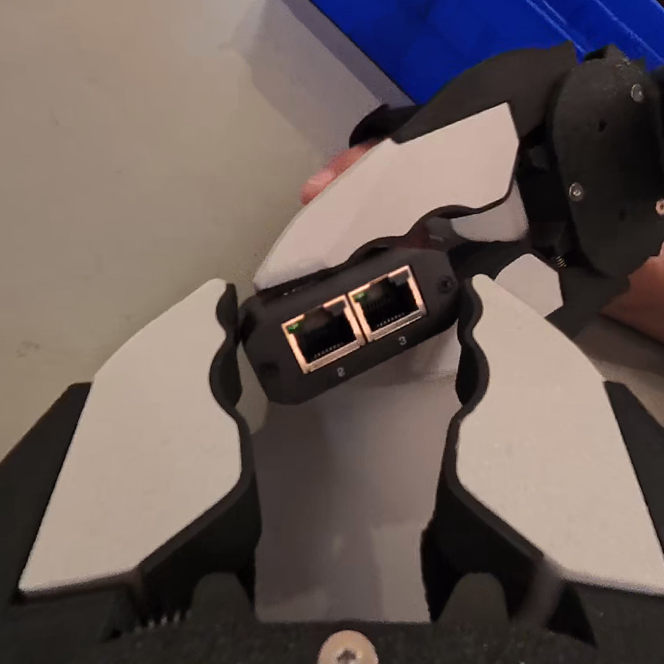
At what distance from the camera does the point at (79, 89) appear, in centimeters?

25.5

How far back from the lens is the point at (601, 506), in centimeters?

6.8

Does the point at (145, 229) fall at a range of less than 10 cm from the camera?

no

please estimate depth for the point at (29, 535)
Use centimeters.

6.8

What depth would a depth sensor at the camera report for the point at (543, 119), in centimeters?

15.2

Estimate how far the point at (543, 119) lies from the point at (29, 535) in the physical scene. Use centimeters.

16.4

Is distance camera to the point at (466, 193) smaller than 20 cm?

yes

